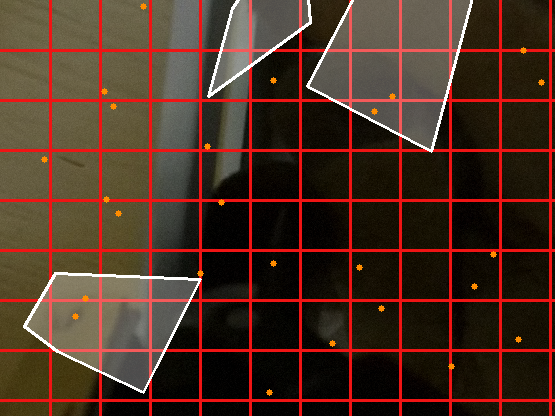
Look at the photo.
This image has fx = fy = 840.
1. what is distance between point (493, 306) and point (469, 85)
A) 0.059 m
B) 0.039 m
B
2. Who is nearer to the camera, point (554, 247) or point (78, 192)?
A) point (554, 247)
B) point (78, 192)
A
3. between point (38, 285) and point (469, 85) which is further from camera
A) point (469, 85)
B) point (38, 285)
B
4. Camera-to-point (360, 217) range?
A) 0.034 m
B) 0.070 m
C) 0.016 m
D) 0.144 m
D
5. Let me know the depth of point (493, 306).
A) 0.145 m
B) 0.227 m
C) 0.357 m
A
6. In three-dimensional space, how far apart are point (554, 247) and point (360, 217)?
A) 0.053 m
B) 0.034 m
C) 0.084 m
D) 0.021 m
B
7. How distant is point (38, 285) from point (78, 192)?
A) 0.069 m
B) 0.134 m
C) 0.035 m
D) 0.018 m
C
